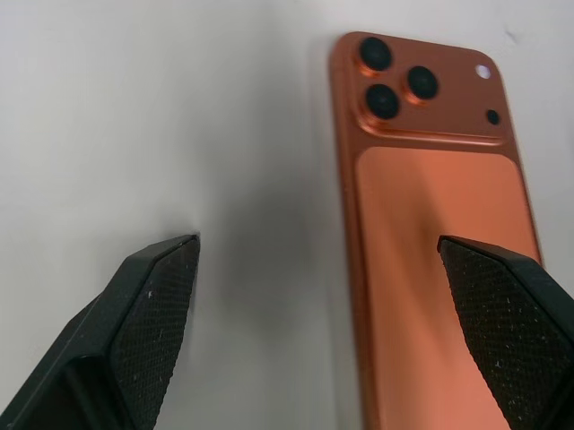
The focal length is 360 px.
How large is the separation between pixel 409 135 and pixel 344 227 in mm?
40

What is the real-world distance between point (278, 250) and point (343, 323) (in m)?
0.030

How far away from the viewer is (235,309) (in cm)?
10.1

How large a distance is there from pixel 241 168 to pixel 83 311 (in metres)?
0.061

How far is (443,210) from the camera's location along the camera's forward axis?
118 mm

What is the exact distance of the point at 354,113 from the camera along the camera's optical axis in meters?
0.117

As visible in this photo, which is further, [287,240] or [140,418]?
[287,240]

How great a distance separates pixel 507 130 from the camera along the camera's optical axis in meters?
0.135

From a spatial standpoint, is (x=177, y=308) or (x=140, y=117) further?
(x=140, y=117)

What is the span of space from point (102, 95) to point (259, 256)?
0.219ft

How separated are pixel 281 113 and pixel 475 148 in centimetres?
7.3

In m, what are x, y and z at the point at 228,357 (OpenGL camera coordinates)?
(-0.016, -0.039, -0.097)

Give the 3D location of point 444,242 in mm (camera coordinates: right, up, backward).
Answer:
(43, -7, -97)

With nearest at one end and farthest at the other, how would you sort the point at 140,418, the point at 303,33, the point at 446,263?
the point at 140,418
the point at 446,263
the point at 303,33

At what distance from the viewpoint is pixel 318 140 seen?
0.408 feet

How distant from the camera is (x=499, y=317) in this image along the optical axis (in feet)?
0.240

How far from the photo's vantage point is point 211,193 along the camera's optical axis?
0.350 feet

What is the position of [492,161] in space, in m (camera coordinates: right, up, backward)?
(0.077, 0.021, -0.131)

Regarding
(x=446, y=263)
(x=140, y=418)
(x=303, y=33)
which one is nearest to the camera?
(x=140, y=418)

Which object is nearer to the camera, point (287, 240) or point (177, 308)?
point (177, 308)

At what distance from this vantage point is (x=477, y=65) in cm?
13.7

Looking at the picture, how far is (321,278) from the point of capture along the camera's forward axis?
11.1cm

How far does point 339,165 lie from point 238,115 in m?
0.037
